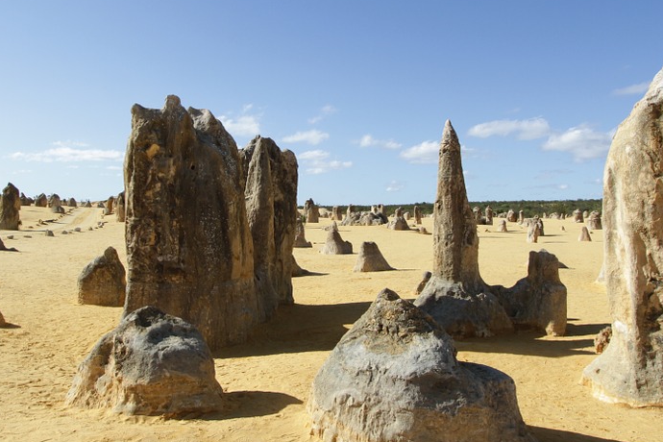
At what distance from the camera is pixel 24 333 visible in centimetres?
948

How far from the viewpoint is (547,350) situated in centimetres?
918

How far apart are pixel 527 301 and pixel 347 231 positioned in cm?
2821

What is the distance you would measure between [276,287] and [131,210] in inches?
165

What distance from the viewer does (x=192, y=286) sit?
8914 millimetres

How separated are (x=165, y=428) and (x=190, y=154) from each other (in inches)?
191

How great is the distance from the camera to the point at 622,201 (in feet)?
21.5

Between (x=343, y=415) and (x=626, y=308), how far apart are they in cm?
358

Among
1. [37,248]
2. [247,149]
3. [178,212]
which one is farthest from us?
[37,248]

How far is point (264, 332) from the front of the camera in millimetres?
10176

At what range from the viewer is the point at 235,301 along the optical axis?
9255mm

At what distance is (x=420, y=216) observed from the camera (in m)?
49.5

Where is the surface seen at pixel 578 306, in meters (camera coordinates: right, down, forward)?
(5.08, 1.73, 12.66)

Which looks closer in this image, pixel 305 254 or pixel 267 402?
pixel 267 402

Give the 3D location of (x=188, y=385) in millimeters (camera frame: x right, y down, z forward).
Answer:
(-1285, 1473, 5586)

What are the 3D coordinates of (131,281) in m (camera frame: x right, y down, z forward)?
(-2.85, 0.84, 8.72)

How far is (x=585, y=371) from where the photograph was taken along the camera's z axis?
7.10 m

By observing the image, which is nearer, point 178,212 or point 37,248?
point 178,212

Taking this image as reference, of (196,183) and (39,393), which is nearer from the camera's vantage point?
(39,393)

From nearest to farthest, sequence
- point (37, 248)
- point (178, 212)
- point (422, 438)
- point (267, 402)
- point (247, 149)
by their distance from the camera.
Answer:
point (422, 438), point (267, 402), point (178, 212), point (247, 149), point (37, 248)

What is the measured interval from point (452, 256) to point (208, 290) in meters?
4.12

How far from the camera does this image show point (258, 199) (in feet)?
40.0

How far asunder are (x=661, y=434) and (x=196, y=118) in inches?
319
